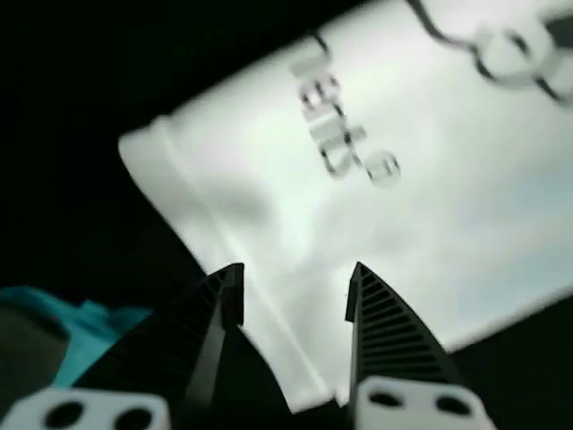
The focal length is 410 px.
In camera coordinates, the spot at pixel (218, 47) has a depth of 7.2 inches.
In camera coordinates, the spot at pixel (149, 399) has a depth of 2.8 inches.
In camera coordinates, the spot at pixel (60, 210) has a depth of 8.3 inches.
